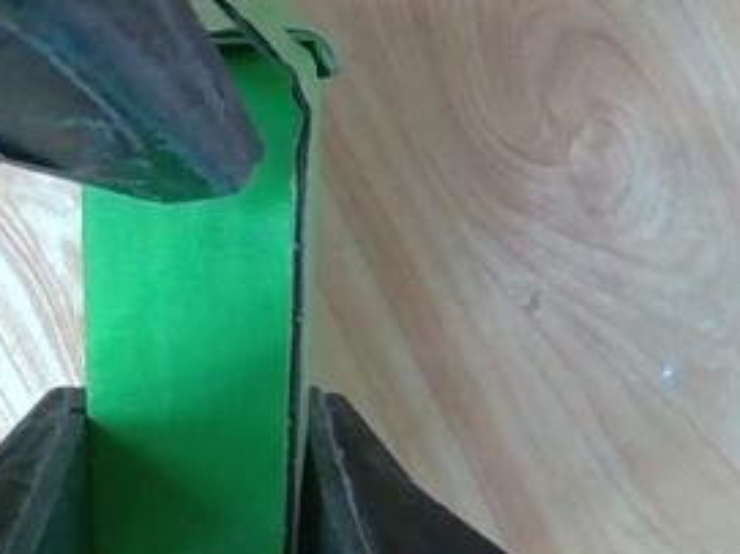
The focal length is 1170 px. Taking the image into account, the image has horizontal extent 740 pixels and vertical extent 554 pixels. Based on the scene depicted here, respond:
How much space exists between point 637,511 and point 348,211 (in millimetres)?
74

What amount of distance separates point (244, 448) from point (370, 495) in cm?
2.1

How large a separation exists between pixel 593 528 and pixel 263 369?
11.5cm

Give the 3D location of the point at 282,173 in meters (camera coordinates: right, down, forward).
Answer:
(-0.009, -0.010, 0.114)

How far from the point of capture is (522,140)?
199 millimetres

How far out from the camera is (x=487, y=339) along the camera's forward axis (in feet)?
0.681

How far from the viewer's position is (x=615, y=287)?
0.672 feet

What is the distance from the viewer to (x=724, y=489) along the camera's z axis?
0.214 meters

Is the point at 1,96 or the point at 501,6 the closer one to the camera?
the point at 1,96

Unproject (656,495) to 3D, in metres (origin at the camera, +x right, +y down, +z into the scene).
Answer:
(0.049, 0.038, 0.214)

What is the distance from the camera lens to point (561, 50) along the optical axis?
19.5 cm

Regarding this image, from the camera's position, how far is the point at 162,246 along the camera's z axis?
0.384 feet

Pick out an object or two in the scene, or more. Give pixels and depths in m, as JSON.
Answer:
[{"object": "green card", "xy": [192, 312], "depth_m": 0.118}]

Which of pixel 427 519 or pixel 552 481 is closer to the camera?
pixel 427 519

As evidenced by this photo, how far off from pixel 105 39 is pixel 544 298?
15.2 centimetres

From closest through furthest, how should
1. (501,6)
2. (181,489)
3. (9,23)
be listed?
(9,23) < (181,489) < (501,6)

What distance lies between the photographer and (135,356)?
0.120 meters

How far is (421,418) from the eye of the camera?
0.212 metres
